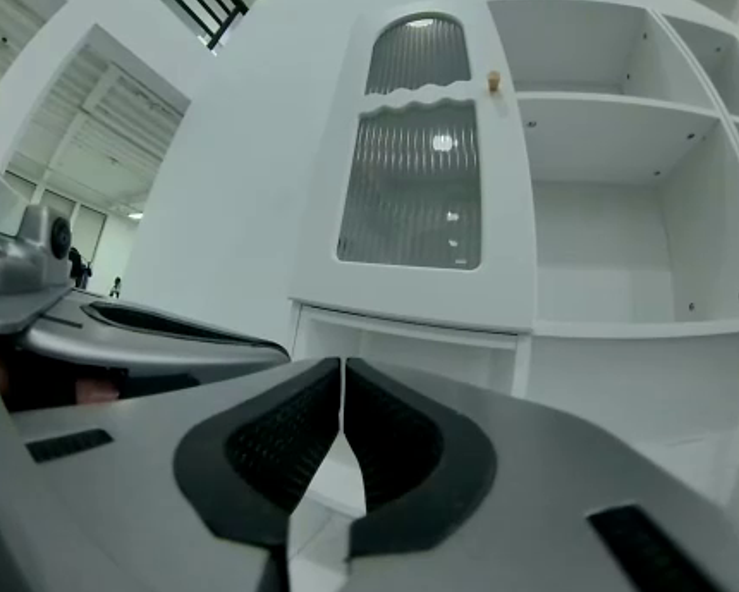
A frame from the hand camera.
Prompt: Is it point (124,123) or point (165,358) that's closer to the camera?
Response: point (165,358)

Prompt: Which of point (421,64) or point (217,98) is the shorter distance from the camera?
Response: point (421,64)

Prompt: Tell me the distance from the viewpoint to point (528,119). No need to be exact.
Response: 0.32 m

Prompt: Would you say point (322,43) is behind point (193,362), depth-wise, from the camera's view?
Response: yes

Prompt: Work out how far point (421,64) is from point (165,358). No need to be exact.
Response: 0.50 m

